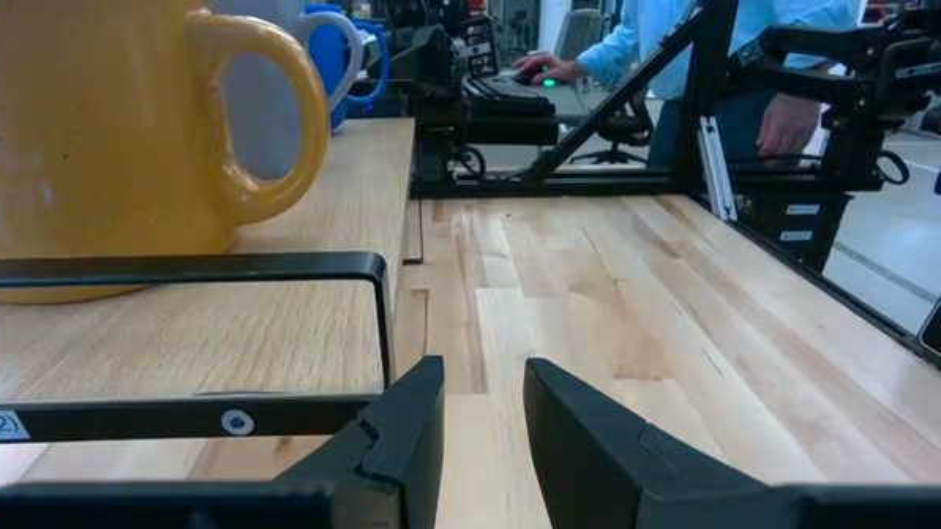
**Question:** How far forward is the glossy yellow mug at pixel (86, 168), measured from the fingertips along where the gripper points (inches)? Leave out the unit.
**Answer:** 2.2

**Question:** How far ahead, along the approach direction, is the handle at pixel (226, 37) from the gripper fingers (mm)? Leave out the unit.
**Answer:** 85

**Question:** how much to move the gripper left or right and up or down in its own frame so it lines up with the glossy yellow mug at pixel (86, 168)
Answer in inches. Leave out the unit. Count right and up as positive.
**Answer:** (-4.5, 1.5)

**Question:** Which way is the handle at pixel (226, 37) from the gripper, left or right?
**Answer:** left

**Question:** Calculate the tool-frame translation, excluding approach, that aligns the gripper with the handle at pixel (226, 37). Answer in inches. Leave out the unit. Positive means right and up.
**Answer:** (-3.1, 3.0)

